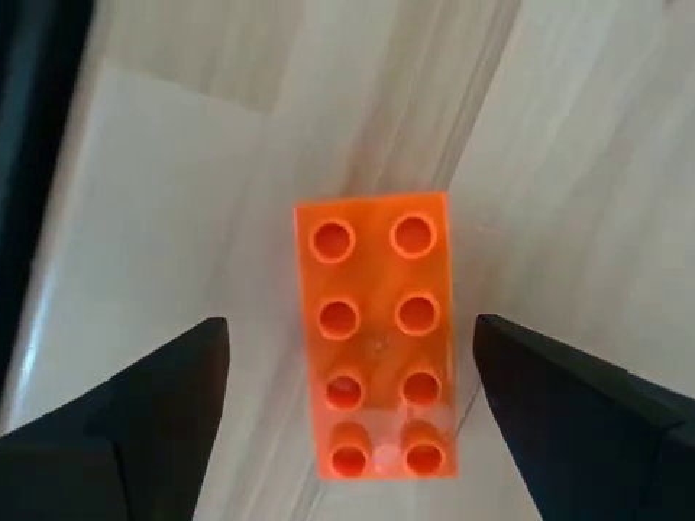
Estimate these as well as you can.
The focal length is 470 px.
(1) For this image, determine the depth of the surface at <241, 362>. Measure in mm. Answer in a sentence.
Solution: From the lens, the surface at <241, 362> is about 125 mm away.
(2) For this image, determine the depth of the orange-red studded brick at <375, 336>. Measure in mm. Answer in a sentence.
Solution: From the lens, the orange-red studded brick at <375, 336> is about 98 mm away.
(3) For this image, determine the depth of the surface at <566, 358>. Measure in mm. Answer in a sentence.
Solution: From the lens, the surface at <566, 358> is about 85 mm away.
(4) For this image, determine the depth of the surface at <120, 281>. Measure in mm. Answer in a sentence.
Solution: From the lens, the surface at <120, 281> is about 124 mm away.
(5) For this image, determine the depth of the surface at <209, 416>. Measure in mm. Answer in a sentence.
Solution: From the lens, the surface at <209, 416> is about 90 mm away.
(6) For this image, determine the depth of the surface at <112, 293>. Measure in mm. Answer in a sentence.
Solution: From the lens, the surface at <112, 293> is about 125 mm away.
